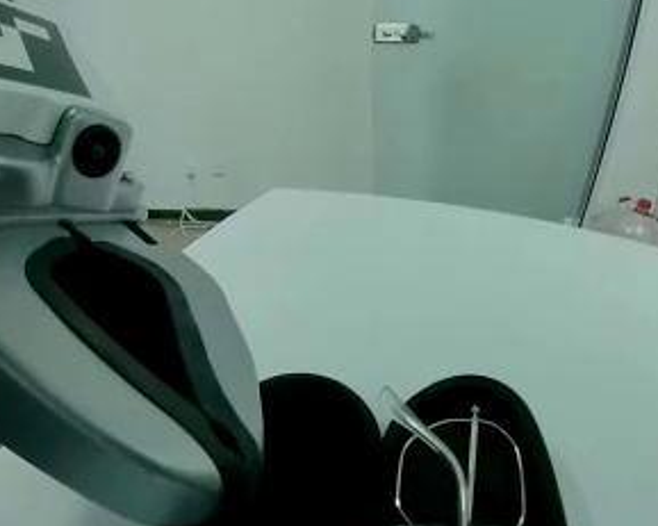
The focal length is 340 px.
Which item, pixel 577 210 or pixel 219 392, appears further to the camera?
pixel 577 210

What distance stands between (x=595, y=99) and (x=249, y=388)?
1326 millimetres

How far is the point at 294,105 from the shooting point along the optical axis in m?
1.544

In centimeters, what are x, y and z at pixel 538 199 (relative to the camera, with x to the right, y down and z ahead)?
(75.6, -28.1, 115.8)

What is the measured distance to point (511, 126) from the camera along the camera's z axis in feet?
3.623

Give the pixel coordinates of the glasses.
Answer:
(438, 449)

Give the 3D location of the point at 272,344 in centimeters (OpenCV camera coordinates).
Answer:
(-4.5, 6.0, 26.7)

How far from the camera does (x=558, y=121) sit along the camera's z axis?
100.8cm

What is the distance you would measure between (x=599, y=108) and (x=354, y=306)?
1195mm

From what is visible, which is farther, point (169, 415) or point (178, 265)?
point (178, 265)

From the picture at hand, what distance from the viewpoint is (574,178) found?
1.052m

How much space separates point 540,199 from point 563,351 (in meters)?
1.168

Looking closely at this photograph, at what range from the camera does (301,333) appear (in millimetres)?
272

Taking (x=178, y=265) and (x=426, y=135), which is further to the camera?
(x=426, y=135)

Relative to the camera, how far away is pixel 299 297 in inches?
12.30

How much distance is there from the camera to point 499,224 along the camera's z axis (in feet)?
1.252

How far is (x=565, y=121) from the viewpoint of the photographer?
0.996 metres

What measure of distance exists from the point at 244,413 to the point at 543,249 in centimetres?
35.6
